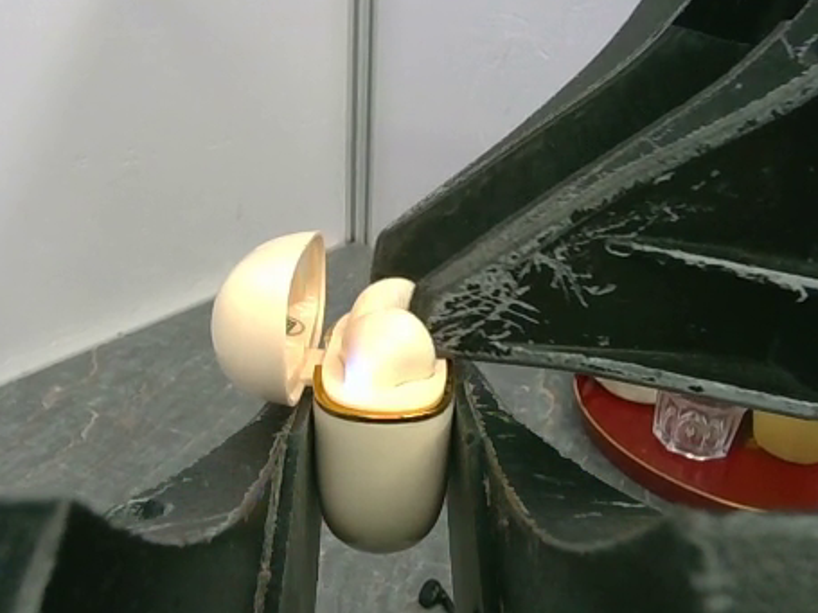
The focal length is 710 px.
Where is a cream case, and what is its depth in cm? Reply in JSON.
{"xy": [383, 401], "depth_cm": 10.4}
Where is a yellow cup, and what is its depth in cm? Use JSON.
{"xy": [795, 439], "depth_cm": 58.6}
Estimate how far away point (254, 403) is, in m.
0.655
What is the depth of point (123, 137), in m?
0.732
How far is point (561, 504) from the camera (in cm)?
7.8
